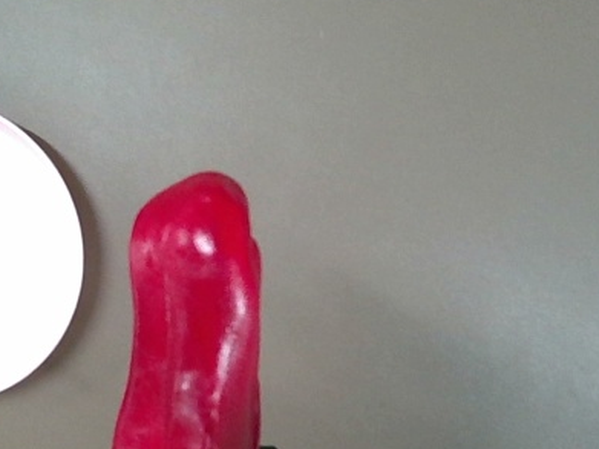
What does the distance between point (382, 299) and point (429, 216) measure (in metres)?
0.06

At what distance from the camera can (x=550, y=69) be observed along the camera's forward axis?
0.39 meters

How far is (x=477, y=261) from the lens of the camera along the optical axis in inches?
15.59

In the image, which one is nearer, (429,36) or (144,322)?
(144,322)

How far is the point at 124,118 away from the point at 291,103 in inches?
4.25

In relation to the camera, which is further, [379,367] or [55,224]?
[379,367]

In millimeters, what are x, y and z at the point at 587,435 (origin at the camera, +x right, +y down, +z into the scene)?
(189, 140, 403)

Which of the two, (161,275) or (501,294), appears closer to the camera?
(161,275)

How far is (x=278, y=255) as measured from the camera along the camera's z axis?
0.39 meters

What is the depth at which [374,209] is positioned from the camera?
0.39 metres

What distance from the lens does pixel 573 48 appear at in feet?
1.29

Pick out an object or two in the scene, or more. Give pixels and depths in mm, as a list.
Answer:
- chili (187,394): 110 mm

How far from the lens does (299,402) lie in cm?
39.3

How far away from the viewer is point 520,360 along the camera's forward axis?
39.9 centimetres

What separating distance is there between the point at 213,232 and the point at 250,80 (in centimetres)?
29.3

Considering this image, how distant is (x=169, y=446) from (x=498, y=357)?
331mm

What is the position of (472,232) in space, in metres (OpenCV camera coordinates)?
(0.109, 0.006, 0.396)

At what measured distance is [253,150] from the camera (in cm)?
38.7
